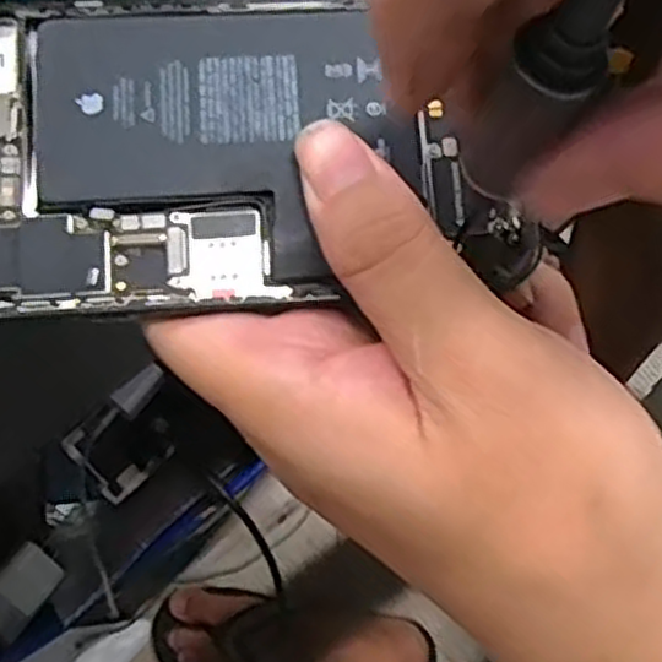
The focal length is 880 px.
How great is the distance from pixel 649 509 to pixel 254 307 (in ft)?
0.302

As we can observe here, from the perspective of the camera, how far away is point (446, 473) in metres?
0.170

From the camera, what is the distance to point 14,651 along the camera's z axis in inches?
26.44

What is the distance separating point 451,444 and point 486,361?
0.057 feet

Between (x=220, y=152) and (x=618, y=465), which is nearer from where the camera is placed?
(x=618, y=465)

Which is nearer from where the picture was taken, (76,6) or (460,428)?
(460,428)

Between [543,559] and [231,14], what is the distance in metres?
0.142

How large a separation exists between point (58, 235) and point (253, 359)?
0.053 m

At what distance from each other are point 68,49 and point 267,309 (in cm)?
7.8

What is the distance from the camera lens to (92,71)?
20.5cm

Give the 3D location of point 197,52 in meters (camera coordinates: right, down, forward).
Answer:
(-0.032, -0.066, 0.208)

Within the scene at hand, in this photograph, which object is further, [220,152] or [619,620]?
[220,152]

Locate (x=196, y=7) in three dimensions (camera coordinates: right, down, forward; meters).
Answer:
(-0.032, -0.078, 0.210)

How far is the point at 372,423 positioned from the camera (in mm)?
175

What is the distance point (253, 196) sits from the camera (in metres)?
0.201

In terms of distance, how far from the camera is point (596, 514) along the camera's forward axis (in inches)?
6.64

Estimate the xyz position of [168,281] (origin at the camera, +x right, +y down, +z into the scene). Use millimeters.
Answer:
(-36, -11, 197)

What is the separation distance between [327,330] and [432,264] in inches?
1.14

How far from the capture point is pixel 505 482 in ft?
0.551

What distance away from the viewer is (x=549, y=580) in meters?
0.171

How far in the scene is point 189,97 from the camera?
205 millimetres
